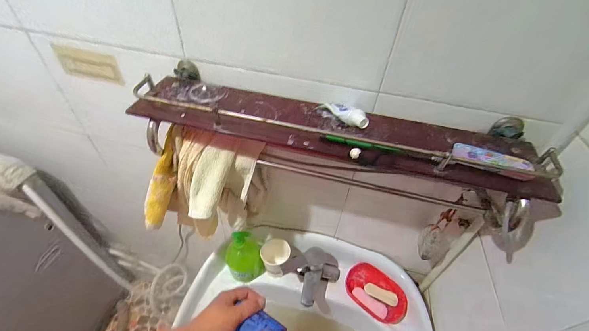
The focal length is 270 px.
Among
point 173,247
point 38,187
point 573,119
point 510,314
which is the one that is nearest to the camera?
point 573,119

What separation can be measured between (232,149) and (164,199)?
0.484ft

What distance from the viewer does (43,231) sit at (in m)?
0.849

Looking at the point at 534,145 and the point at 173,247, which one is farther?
the point at 173,247

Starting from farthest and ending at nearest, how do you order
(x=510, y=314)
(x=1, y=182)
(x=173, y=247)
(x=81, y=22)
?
(x=173, y=247) → (x=1, y=182) → (x=81, y=22) → (x=510, y=314)

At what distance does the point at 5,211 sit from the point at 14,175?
0.097m

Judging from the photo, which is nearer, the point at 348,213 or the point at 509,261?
the point at 509,261

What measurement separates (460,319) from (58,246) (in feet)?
3.972

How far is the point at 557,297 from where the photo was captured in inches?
14.12

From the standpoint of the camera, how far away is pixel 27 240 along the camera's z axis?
31.80 inches

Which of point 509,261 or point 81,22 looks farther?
point 81,22

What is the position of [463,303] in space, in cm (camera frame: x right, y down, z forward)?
(35.7, 29.3, 56.8)

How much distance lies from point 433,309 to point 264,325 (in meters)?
0.495

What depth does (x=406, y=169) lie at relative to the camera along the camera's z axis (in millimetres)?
363

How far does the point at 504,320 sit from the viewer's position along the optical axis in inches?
17.69

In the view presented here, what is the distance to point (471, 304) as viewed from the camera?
1.778 feet

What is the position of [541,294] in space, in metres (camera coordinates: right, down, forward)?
(0.354, 0.185, 0.385)

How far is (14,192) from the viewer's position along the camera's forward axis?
71.3cm

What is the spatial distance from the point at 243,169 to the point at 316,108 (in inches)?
6.31

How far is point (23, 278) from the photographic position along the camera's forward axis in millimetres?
832

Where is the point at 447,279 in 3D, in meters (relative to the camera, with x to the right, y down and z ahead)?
(0.356, 0.266, 0.626)

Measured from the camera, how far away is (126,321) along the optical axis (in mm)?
1265

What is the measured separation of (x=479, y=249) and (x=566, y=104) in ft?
0.984
